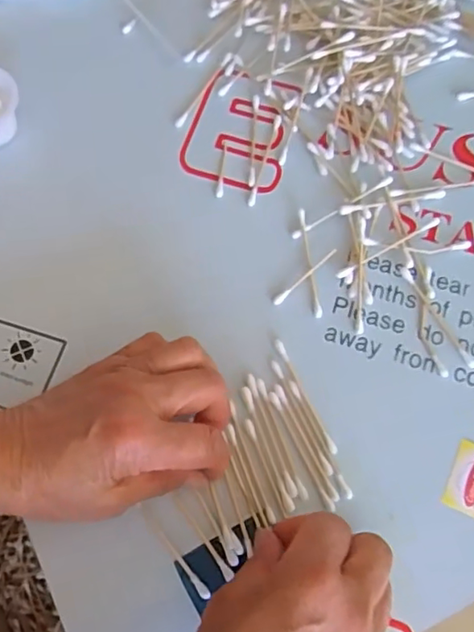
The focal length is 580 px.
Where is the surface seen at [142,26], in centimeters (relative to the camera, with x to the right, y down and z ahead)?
(-6.9, -21.1, 43.1)

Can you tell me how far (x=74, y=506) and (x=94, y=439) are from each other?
0.126ft

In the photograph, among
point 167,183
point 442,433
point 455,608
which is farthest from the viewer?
point 167,183

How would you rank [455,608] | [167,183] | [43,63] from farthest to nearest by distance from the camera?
[43,63]
[167,183]
[455,608]

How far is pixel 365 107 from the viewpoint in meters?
0.41

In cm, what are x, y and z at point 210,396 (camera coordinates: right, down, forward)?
(-1.3, 4.1, 29.0)

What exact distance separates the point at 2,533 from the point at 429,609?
1.841 ft

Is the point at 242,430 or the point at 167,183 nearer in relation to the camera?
the point at 242,430

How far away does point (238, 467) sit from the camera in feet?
1.06

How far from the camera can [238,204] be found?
1.264ft

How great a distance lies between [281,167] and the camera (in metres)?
0.39

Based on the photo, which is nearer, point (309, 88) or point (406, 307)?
point (406, 307)

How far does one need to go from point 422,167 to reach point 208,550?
0.28 m

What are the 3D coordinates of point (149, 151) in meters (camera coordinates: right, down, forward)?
(-0.060, -0.112, 0.400)

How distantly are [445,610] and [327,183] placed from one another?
0.26 metres

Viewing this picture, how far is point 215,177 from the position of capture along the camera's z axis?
15.41 inches

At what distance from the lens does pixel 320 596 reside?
0.23m

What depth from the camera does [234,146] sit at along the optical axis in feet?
1.31

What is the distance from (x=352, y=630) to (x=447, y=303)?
8.08 inches

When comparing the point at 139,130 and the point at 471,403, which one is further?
the point at 139,130

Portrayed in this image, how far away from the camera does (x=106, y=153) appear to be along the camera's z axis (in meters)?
0.40

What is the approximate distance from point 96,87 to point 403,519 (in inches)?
13.95

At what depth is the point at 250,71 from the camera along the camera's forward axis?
0.42 m
